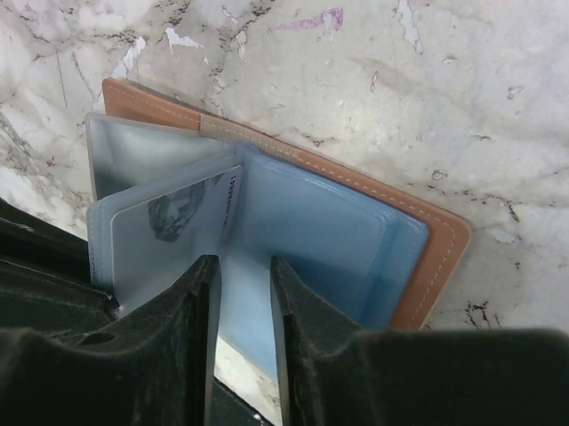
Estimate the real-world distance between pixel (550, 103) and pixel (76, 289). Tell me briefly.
distance from pixel (550, 103) to pixel (76, 289) is roughly 5.2 inches
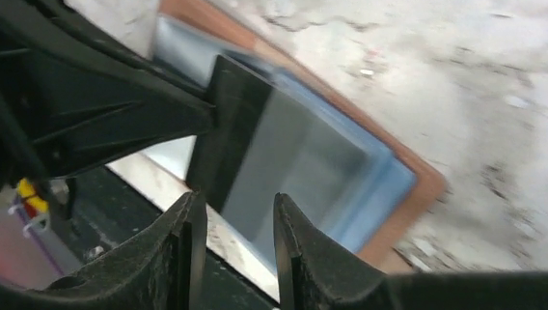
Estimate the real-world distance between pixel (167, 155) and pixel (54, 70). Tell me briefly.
distance from pixel (167, 155) to pixel (54, 70) is roughly 3.6 inches
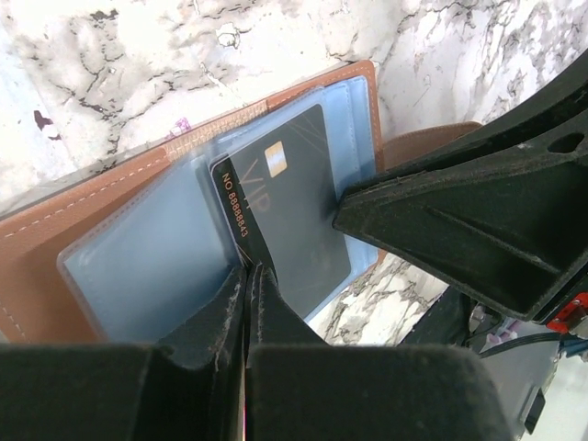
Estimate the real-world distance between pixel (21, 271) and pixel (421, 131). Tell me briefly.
distance from pixel (21, 271) to pixel (421, 131) is roughly 7.1 inches
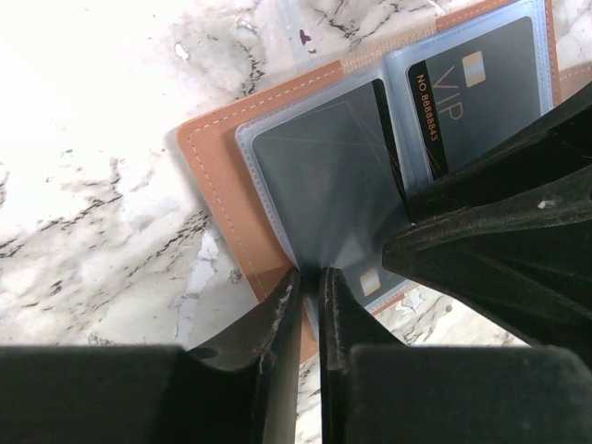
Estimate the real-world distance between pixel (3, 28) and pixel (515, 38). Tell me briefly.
distance from pixel (3, 28) to pixel (515, 38) is roughly 6.7 inches
